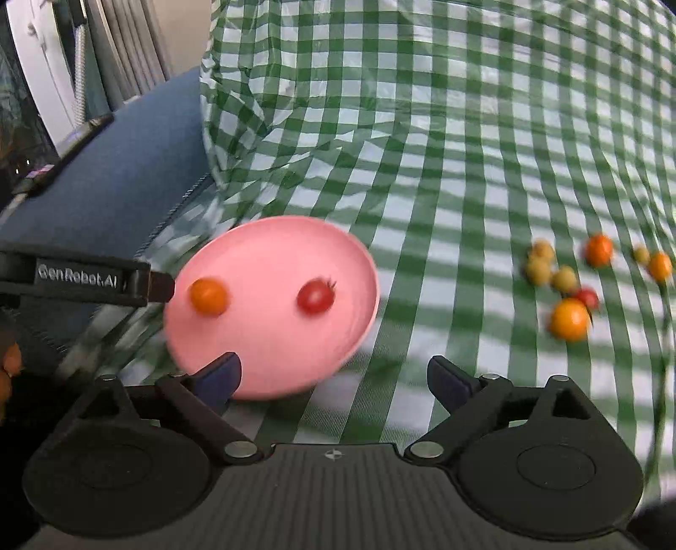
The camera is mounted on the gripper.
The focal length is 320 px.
To move the view from the red cherry tomato at (315,296) over to the small orange fruit at (569,323), should the camera pan right or left?
=> Right.
If the picture were reflected across its vertical centre line, is the small orange fruit at (569,323) then to the right or left of the red cherry tomato at (315,296)?
=> Left.
